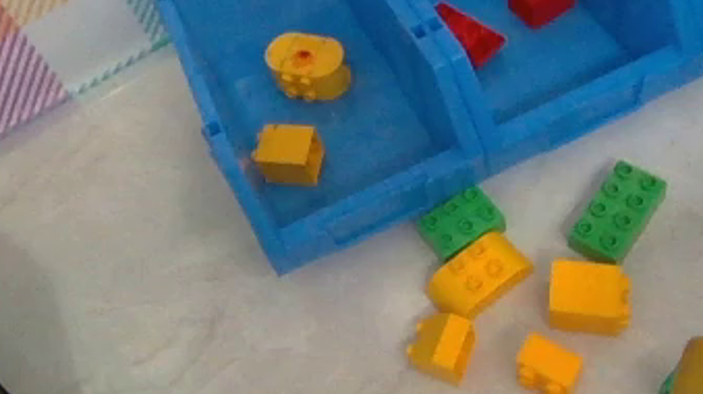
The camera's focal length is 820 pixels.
In a left-to-right mirrored copy of this picture, which half holds the green brick located at <629, 198>: right or left?
Answer: Left
Would the green brick located at <629, 198> sit on the left once the photo is rotated through 180 degrees?
Answer: Yes
